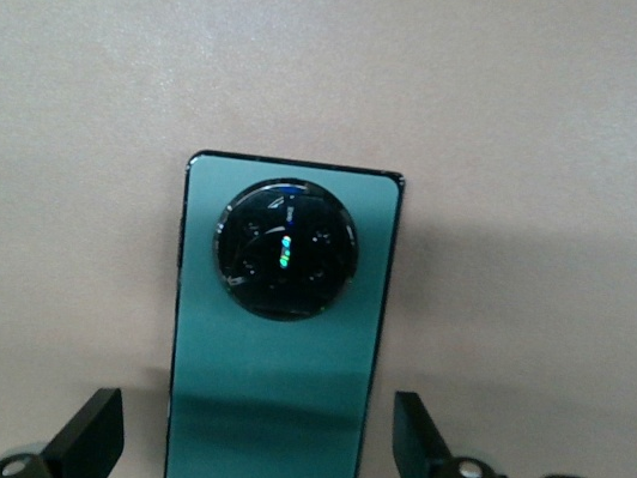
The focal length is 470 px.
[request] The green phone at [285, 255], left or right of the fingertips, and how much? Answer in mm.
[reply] 8 millimeters right
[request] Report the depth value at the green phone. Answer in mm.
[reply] 146 millimeters
